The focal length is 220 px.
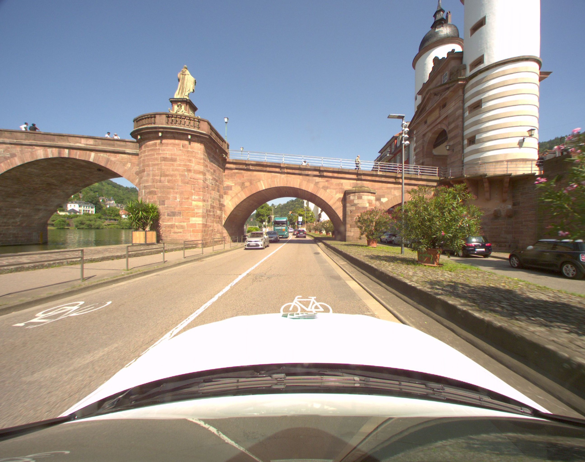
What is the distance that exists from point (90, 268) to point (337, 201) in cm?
1759

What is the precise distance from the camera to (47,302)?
4.77 metres

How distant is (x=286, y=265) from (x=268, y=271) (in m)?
1.54

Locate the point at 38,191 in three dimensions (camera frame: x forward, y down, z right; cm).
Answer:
(2592, -451, -3052)

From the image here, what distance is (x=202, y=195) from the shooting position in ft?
55.5

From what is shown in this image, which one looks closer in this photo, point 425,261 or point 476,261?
point 425,261

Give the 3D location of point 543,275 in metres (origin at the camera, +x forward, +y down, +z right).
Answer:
(8.48, 1.75, 9.55)

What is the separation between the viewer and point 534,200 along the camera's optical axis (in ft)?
9.38

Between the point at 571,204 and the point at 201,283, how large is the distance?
24.0 ft

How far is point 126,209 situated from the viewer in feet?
46.0

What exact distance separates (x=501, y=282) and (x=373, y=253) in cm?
571

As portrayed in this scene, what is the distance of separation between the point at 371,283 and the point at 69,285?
8059 mm

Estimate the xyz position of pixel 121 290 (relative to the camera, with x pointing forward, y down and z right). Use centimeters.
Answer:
(573, 158, -459)

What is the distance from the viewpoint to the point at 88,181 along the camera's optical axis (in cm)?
2851

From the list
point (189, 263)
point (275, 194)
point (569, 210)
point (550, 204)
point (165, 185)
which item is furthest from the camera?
point (275, 194)

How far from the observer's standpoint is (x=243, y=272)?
792cm

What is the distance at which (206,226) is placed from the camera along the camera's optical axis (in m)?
17.8

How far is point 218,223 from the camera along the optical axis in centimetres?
2016

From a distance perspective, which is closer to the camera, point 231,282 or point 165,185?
point 231,282

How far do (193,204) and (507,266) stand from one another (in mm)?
19506

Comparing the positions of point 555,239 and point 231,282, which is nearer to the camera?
point 555,239

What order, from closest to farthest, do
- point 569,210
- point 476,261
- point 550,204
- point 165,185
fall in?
point 569,210 < point 550,204 < point 476,261 < point 165,185

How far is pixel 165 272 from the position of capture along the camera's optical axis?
8.23m
